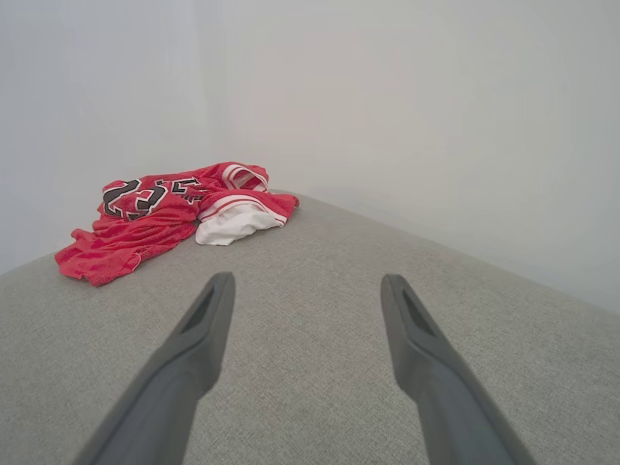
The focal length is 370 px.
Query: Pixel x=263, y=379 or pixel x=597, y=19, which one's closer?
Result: pixel x=263, y=379
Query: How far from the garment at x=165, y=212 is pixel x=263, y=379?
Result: 0.264 m
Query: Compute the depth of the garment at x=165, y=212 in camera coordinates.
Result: 0.456 m
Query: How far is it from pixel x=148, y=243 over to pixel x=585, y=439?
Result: 0.435 m
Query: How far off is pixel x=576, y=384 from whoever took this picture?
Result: 0.269 m
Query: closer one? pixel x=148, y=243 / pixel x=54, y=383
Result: pixel x=54, y=383
